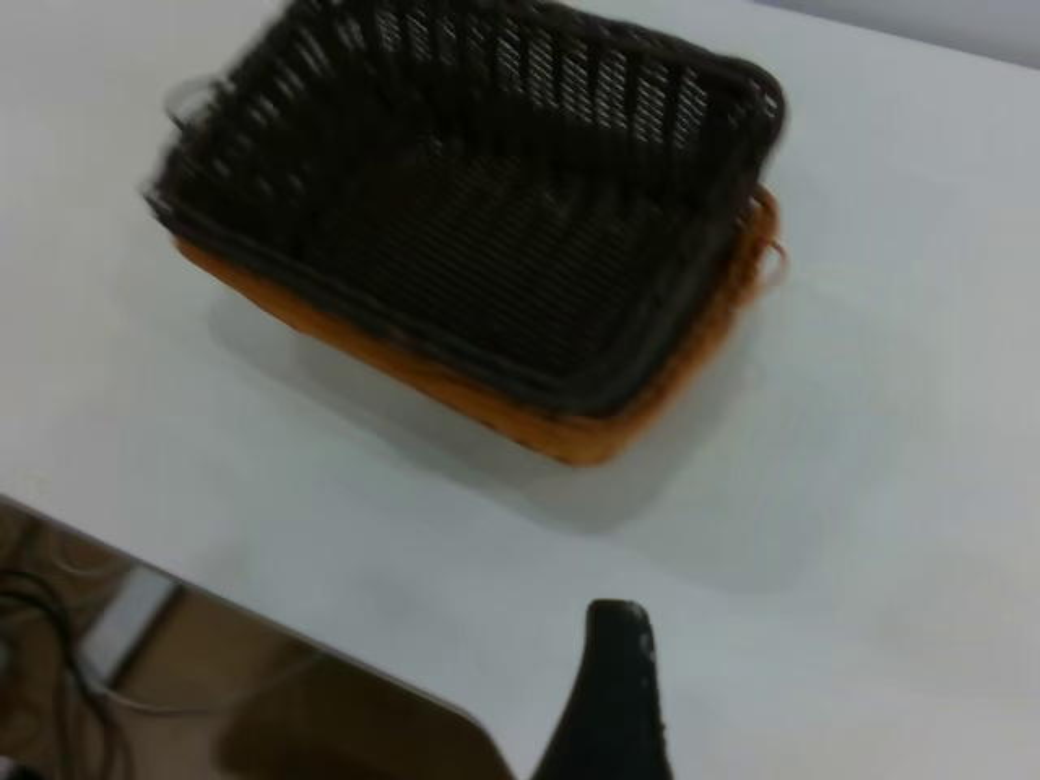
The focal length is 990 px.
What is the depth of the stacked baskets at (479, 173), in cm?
54.4
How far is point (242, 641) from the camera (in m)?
1.21
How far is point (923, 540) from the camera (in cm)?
50.2
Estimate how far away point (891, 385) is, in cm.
54.9
